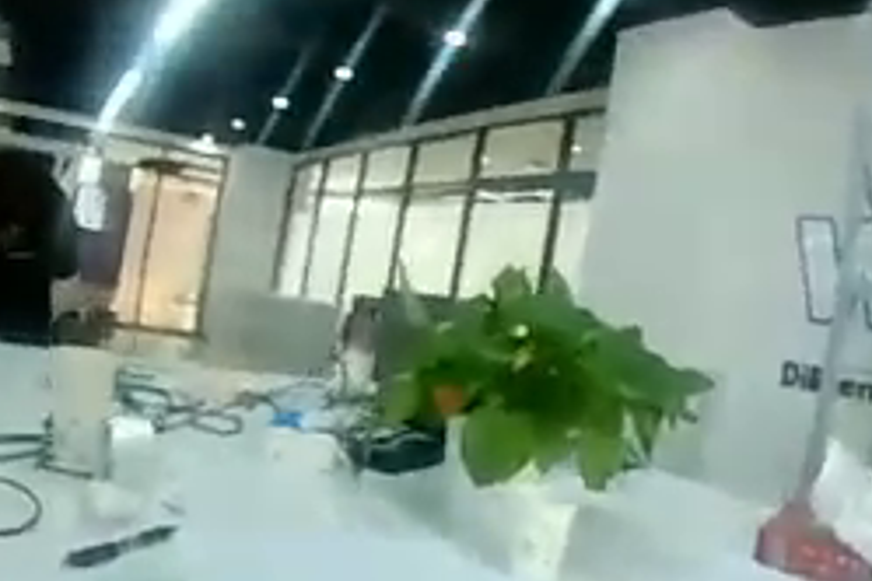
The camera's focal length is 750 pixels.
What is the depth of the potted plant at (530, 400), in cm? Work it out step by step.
Actual size ≈ 26.3 cm
Edges: (447, 322), (616, 480)
Size in the image = sqrt((616 - 447)^2 + (480 - 322)^2) = 231 px
Distance from the camera = focal length * actual size / size in the image = 750 * 26.3 / 231 = 85.4 cm
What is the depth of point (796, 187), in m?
3.061
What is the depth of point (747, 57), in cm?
330.3
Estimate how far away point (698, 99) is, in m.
3.457
